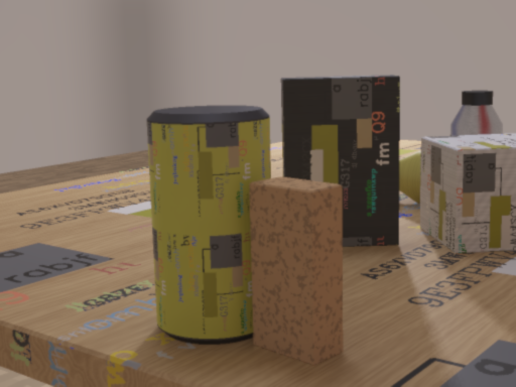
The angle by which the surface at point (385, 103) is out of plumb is 0°.
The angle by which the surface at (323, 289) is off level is 90°.
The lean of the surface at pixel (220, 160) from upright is 0°.
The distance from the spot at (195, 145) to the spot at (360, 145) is 23 cm.
